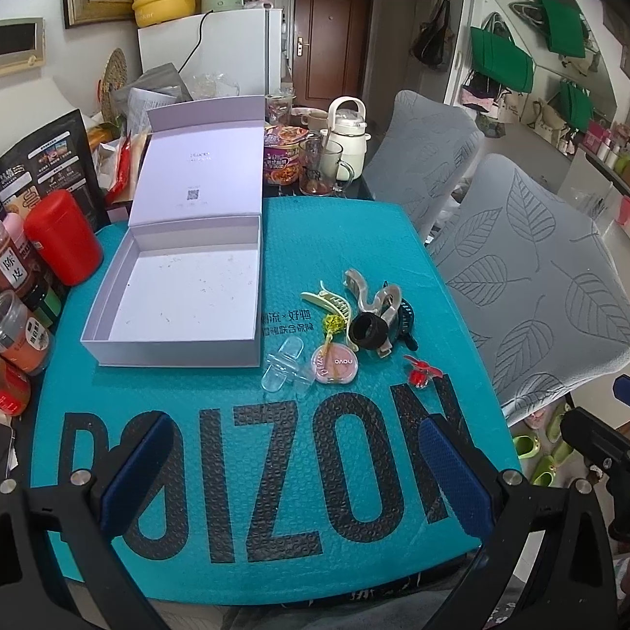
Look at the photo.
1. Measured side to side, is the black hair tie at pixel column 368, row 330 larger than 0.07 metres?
Nope.
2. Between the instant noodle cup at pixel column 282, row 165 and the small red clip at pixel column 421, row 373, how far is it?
roughly 0.477 metres
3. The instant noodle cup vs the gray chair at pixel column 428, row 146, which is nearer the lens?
The closer one is the instant noodle cup.
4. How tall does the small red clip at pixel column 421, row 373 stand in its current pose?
It stands 0.023 metres high.
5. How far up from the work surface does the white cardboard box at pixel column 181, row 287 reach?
It stands 0.191 metres high.
